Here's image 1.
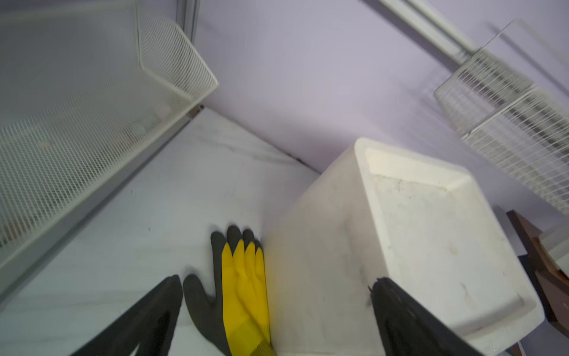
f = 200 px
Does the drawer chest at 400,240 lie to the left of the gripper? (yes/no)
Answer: no
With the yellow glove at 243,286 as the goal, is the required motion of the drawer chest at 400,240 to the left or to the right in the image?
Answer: left
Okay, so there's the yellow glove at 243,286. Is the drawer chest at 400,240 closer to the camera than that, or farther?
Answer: closer
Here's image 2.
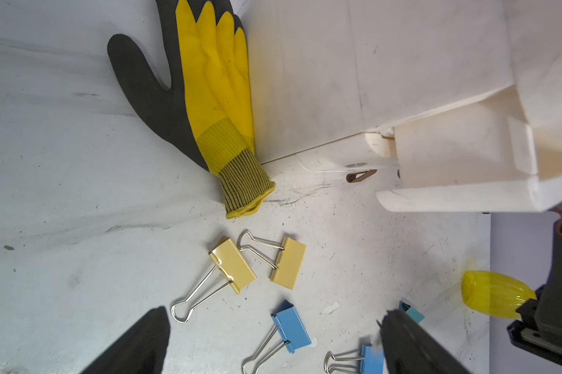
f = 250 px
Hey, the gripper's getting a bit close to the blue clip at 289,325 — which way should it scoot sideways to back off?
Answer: left
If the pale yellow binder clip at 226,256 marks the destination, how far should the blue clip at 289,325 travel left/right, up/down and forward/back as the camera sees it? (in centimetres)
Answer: left 6.4 centimetres, up 8.6 centimetres, back 3.9 centimetres
